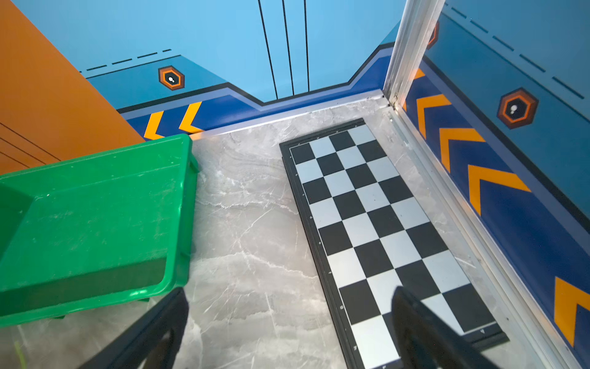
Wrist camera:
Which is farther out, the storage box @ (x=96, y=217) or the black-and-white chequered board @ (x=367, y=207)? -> The storage box.
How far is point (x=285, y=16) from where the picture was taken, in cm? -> ~34.2 centimetres.
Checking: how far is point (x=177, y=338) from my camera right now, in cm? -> ~8.8 centimetres.
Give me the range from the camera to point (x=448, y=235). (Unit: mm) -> ~293 millimetres.
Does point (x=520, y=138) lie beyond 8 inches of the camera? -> Yes.
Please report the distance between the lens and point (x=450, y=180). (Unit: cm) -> ~38.3 centimetres.
